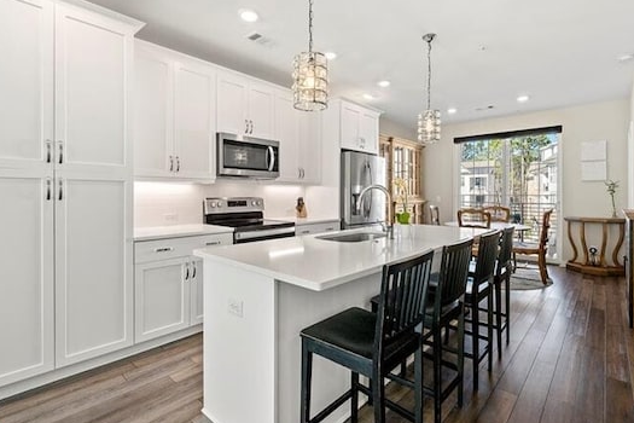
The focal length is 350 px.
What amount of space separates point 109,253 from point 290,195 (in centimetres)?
259

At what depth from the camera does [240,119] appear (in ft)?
12.2

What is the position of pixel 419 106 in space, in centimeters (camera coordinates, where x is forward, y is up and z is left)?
(565, 173, -169)

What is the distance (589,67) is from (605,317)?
9.06 ft

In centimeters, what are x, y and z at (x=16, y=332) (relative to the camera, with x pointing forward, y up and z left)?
(213, -73, 183)

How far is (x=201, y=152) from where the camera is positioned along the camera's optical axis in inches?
133

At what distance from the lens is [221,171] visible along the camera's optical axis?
3.52 m

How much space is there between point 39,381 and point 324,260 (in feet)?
6.78

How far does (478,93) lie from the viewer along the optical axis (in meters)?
4.96

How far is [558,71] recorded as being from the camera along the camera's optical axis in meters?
4.10

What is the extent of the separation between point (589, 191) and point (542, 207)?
2.43ft

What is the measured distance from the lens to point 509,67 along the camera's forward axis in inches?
155

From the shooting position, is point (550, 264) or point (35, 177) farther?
point (550, 264)

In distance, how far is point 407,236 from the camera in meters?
2.76

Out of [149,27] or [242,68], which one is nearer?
[149,27]

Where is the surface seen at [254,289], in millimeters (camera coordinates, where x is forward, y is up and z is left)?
(1626, -357, 292)

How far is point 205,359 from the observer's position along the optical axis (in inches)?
77.3

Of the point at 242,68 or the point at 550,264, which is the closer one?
the point at 242,68

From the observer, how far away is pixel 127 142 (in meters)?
2.57

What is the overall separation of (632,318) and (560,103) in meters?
3.77

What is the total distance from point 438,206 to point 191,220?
5.26 metres

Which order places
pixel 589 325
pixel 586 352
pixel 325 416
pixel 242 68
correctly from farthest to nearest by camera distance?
pixel 242 68 > pixel 589 325 > pixel 586 352 > pixel 325 416

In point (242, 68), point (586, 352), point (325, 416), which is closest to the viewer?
point (325, 416)
